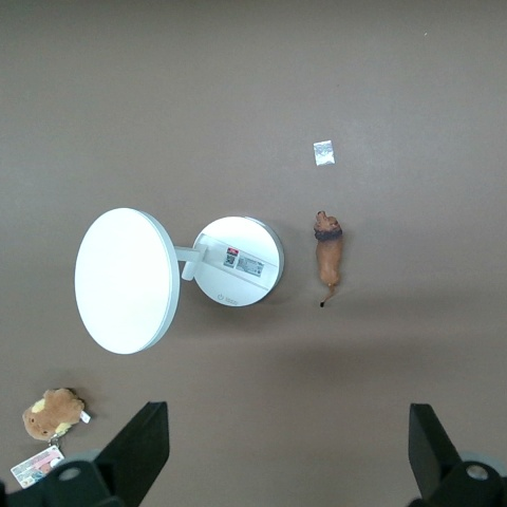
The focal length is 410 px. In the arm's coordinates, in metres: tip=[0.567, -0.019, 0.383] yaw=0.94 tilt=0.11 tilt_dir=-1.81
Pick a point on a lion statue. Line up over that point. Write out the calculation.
Lion statue: at (327, 251)
Where the gripper would land: (335, 271)
Offset right in the image ~ -0.008 m
Offset up in the image ~ 0.026 m
Image right, in the arm's axes = (cos(yaw), sin(yaw)) = (cos(0.94), sin(0.94)) = (0.590, 0.808)
Image up, in the arm's axes = (-sin(yaw), cos(yaw)) = (-0.808, 0.590)
Move = offset right * image right + offset up * image up = -0.008 * (0.590, 0.808) + 0.026 * (-0.808, 0.590) = (-0.026, 0.009) m
Target = tip + move = (0.567, -0.019) + (-0.026, 0.009) = (0.541, -0.010) m
Distance to move = sqrt((-0.026)**2 + 0.009**2) = 0.028 m
Already lined up (within 0.02 m)? 0.028 >= 0.02, so no
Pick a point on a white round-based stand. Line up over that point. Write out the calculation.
White round-based stand: at (238, 263)
Where the gripper would land: (335, 271)
Offset right in the image ~ -0.127 m
Offset up in the image ~ 0.009 m
Image right, in the arm's axes = (cos(yaw), sin(yaw)) = (cos(0.94), sin(0.94)) = (0.590, 0.808)
Image up, in the arm's axes = (-sin(yaw), cos(yaw)) = (-0.808, 0.590)
Move = offset right * image right + offset up * image up = -0.127 * (0.590, 0.808) + 0.009 * (-0.808, 0.590) = (-0.082, -0.097) m
Target = tip + move = (0.567, -0.019) + (-0.082, -0.097) = (0.485, -0.116) m
Distance to move = sqrt((-0.082)**2 + (-0.097)**2) = 0.127 m
Already lined up (within 0.02 m)? 0.127 >= 0.02, so no
